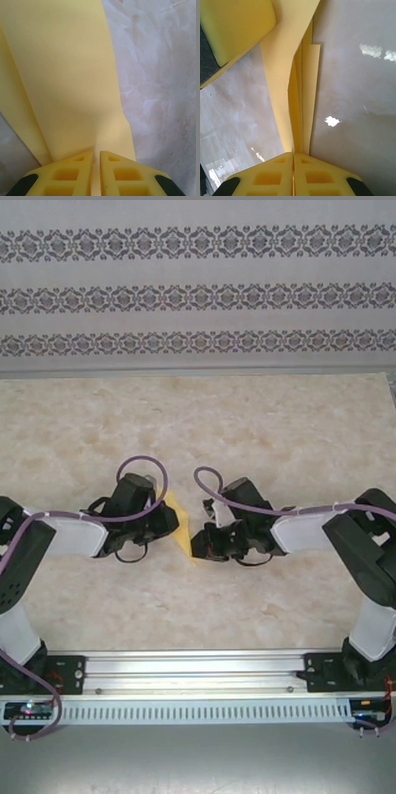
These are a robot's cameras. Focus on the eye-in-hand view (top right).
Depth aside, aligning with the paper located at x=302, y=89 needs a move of 0.4 centimeters right and 4.0 centimeters up.
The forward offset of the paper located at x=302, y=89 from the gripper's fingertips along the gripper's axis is 0.9 centimeters.
